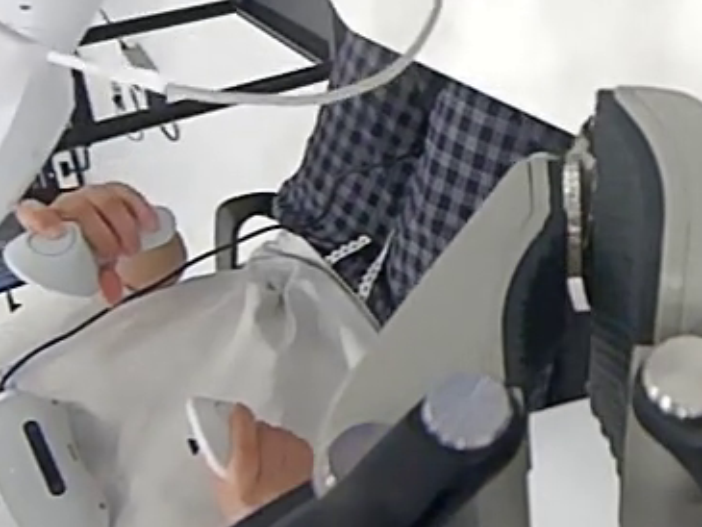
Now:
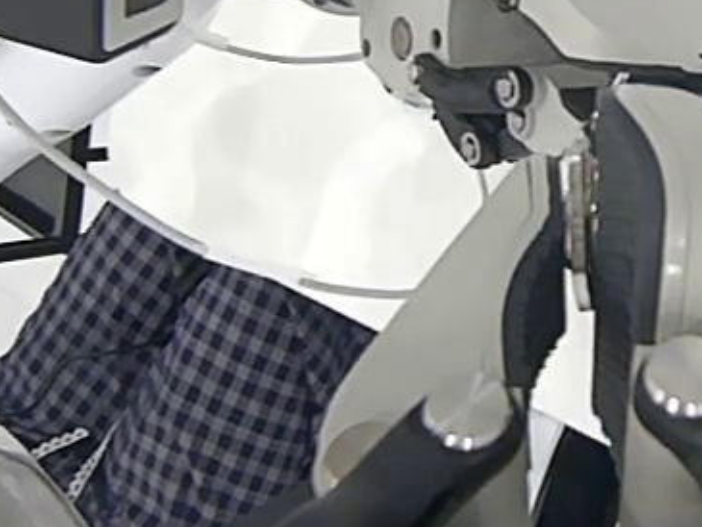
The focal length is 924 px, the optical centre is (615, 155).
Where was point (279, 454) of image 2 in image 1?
hidden
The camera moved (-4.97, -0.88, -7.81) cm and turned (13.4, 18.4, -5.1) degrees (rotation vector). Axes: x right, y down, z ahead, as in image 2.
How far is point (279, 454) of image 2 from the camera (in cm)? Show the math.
Same point in image 1: hidden, so can't triangulate
Depth by eye ≈ 79.7 cm
